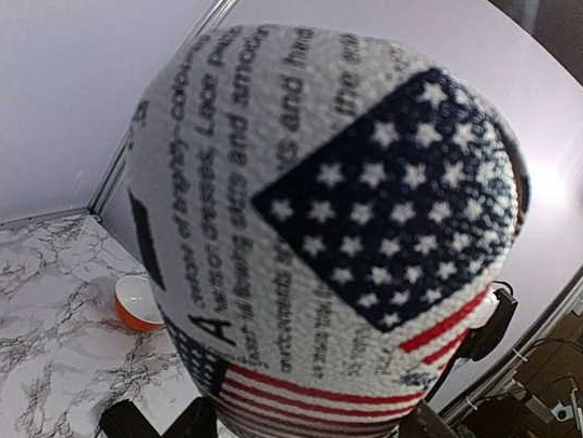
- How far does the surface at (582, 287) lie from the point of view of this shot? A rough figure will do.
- 63 centimeters
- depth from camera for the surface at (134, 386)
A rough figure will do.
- 48 centimeters
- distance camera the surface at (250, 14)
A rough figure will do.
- 73 centimeters
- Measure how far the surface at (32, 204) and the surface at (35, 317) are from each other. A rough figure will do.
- 29 centimeters
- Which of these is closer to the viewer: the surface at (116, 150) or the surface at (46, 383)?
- the surface at (46, 383)
